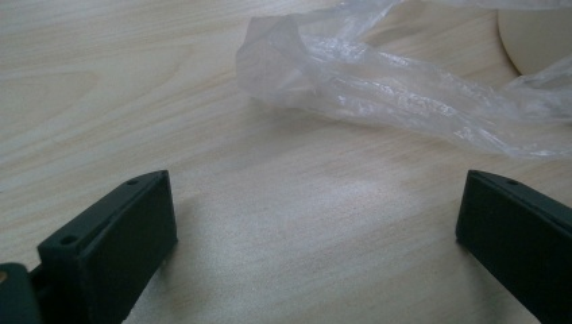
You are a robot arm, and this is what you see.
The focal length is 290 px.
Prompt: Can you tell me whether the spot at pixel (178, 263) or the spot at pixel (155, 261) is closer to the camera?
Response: the spot at pixel (155, 261)

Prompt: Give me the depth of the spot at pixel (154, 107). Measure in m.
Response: 0.125 m

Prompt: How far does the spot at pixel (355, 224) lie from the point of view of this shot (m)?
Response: 0.104 m

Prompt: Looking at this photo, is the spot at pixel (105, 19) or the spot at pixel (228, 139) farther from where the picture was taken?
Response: the spot at pixel (105, 19)

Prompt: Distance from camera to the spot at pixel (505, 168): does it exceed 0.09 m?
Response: yes

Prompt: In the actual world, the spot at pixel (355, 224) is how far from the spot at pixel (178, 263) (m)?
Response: 0.062 m

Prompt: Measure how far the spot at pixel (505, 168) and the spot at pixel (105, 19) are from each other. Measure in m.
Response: 0.198 m

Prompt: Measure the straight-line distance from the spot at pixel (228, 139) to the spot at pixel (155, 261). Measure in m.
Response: 0.056 m

